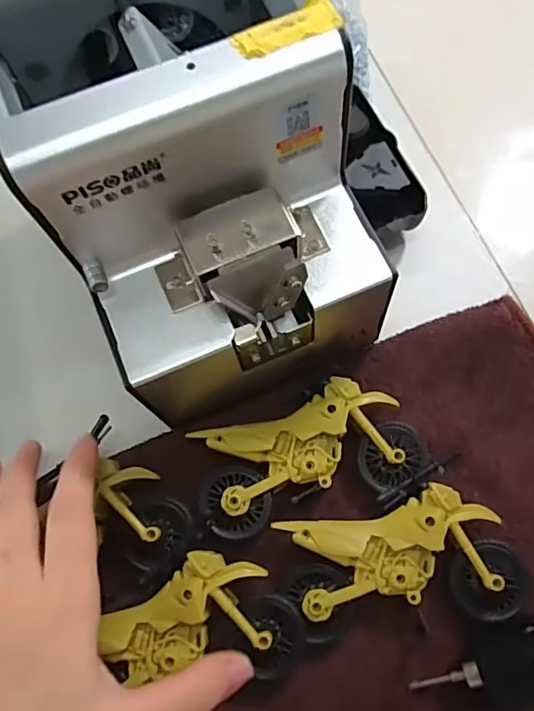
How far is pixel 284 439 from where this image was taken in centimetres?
26.2

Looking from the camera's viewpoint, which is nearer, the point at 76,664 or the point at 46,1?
the point at 76,664

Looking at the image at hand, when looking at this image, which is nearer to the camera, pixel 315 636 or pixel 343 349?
pixel 315 636

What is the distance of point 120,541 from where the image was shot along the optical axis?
0.847 feet

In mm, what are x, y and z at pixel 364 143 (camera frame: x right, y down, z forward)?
(60, -126, 317)

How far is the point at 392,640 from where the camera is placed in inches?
9.46

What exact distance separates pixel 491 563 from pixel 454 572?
0.020 meters

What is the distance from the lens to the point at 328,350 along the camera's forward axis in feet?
0.882

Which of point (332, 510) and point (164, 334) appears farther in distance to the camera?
point (332, 510)

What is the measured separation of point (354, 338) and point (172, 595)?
0.155 m

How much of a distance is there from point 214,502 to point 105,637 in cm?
7.7

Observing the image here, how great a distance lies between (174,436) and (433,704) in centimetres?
18.3

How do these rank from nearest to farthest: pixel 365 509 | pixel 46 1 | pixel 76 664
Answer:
pixel 76 664
pixel 46 1
pixel 365 509

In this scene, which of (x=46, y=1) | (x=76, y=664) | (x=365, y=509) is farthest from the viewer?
(x=365, y=509)

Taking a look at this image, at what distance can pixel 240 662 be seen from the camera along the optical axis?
8.01 inches

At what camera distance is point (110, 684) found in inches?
7.88

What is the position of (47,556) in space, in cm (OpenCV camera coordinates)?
(-9.2, 8.5, 21.7)

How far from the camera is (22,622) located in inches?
7.71

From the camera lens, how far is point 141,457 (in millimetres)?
279

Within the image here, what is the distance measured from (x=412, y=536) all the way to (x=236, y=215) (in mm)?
166

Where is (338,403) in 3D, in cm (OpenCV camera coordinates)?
(3.7, 2.5, 25.9)

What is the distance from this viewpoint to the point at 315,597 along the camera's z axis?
0.772ft

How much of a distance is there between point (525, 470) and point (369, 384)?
9.4 cm
